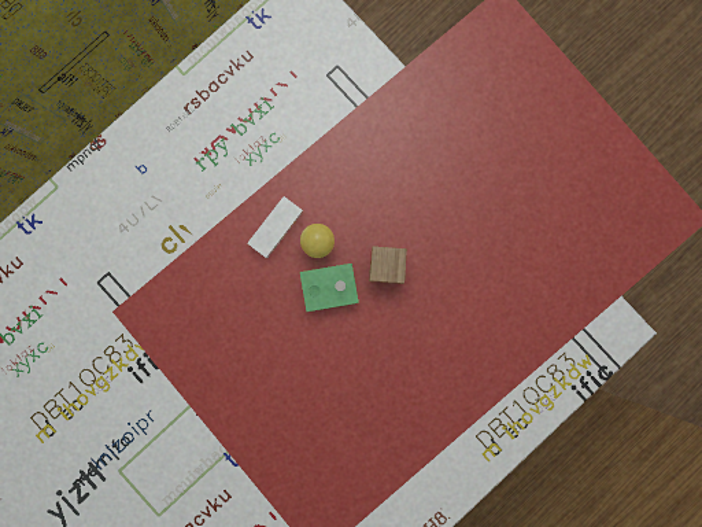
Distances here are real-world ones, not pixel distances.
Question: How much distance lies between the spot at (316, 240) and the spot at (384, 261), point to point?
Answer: Approximately 0.081 m

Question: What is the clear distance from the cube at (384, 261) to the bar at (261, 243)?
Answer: Approximately 0.092 m

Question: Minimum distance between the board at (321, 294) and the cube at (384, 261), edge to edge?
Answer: Approximately 0.016 m

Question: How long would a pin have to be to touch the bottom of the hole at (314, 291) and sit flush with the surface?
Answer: Approximately 0.005 m

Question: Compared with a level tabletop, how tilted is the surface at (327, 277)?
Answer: Approximately 1 deg

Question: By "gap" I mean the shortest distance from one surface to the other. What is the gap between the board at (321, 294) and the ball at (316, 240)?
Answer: Approximately 0.012 m

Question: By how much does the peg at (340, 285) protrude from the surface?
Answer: Approximately 0.009 m

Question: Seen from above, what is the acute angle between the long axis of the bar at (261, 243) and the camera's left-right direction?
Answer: Approximately 53 deg

